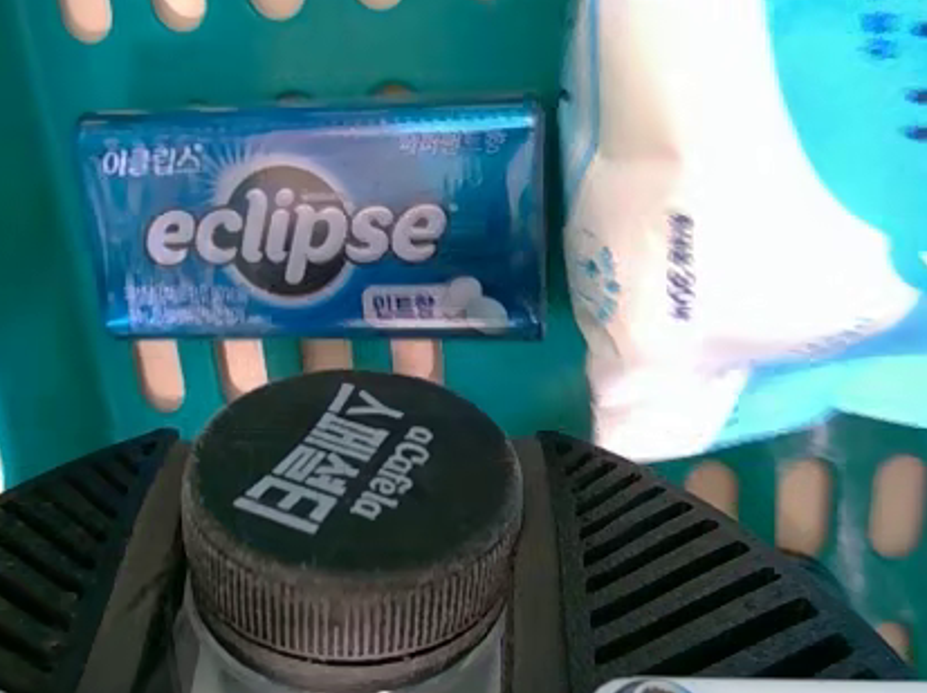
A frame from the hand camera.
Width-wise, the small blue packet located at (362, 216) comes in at 3.7 centimetres.
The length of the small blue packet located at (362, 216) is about 7.5 centimetres.
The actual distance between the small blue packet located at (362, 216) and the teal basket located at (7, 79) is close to 7.1 centimetres.
